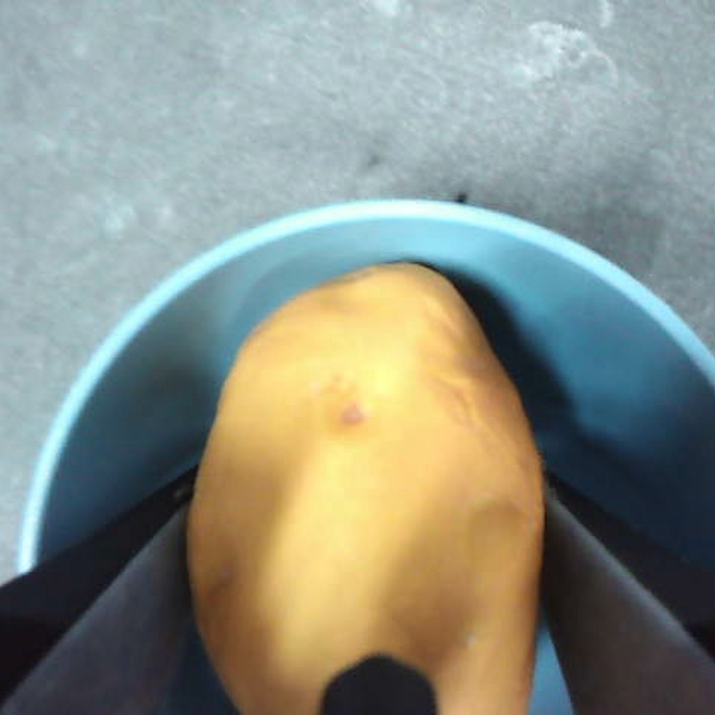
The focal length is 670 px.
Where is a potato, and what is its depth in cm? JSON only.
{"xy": [367, 513], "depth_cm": 8.7}
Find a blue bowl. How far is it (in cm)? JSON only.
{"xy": [642, 420], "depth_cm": 12.5}
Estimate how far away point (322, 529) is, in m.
0.087
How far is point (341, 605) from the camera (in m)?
0.083
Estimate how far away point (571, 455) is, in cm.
14.9
